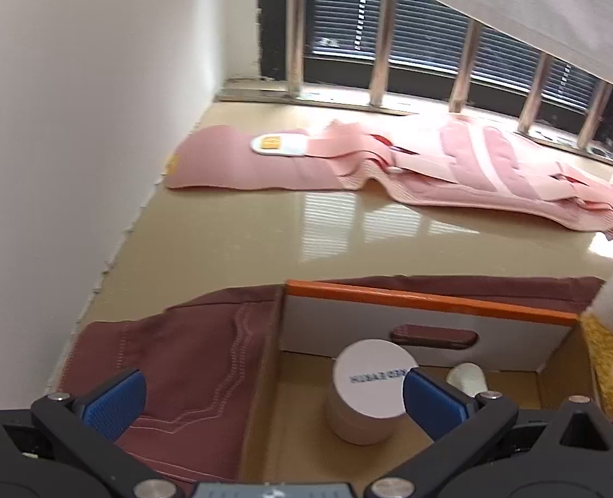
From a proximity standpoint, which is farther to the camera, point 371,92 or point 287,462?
point 371,92

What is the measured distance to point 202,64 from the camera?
1.797ft

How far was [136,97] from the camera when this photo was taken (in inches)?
14.52

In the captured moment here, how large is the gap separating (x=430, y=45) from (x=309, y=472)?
26.65 inches

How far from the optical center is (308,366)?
0.289 metres

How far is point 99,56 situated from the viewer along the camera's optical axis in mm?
287

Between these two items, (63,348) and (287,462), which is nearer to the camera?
(287,462)

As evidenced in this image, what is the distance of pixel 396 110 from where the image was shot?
60.8 cm

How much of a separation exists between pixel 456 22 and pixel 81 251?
664 millimetres

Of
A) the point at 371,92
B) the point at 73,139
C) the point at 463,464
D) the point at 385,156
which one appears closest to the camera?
the point at 463,464

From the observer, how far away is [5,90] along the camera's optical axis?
187 millimetres

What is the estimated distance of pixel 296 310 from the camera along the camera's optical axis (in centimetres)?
26.7

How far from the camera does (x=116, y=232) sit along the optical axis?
370 millimetres

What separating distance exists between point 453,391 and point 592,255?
1.437 feet

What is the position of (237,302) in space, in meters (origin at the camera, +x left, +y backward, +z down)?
(0.055, -0.318, 0.042)

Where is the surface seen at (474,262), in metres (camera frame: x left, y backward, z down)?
(-0.172, -0.391, 0.012)

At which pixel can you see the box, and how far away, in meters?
(261, 395), 0.215 meters

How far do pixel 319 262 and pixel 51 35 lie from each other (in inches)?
11.77
